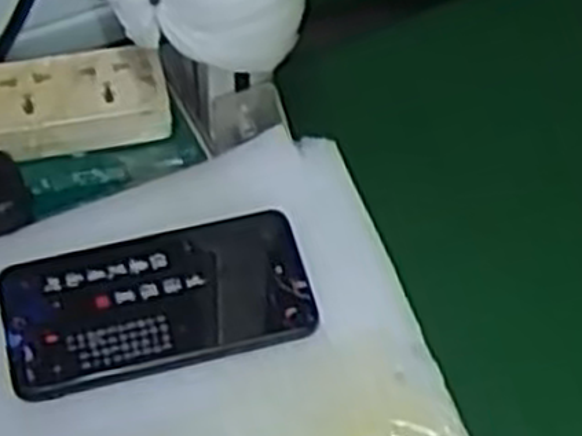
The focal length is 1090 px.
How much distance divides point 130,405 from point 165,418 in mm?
20

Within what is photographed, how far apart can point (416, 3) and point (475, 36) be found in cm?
6.1

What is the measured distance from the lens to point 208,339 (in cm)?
54.4

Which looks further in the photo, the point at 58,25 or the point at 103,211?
the point at 58,25

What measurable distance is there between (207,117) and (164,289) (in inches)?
4.28

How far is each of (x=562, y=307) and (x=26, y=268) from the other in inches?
15.21

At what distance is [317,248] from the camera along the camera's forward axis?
58.2 centimetres

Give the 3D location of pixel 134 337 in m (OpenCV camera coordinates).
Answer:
(-0.079, 0.060, 0.544)

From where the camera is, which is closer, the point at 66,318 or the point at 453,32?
the point at 66,318

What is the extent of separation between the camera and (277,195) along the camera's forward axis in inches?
23.32

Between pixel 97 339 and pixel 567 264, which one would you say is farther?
pixel 567 264

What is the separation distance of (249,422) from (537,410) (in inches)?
12.13

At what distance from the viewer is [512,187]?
2.471 ft

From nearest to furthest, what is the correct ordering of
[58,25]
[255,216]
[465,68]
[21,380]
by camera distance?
[21,380]
[255,216]
[58,25]
[465,68]

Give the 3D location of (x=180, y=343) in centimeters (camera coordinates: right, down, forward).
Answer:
(-5.5, 6.3, 54.2)

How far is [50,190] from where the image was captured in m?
0.650

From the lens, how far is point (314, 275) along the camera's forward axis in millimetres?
571

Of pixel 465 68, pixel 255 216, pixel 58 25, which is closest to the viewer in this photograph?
pixel 255 216

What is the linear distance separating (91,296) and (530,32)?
1.132 ft

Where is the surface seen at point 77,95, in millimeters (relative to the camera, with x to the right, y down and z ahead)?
(-122, -70, 621)

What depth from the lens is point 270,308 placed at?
55.7cm

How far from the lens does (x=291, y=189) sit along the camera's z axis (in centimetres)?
59.4

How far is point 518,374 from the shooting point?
77.7 centimetres
